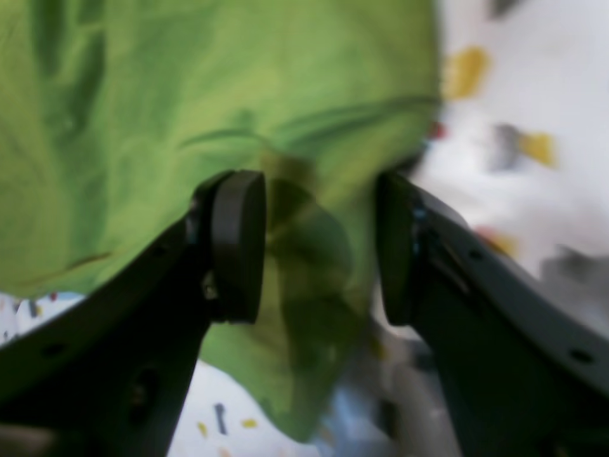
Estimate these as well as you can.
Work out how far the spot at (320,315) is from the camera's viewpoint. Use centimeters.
10.8 centimeters.

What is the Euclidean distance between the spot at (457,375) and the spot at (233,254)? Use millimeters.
57 millimeters.

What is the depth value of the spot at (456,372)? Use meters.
0.074 meters.

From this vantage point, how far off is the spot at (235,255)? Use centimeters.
8.4 centimeters.

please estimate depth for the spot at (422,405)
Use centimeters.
10.3 centimeters.

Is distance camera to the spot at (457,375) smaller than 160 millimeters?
Yes.

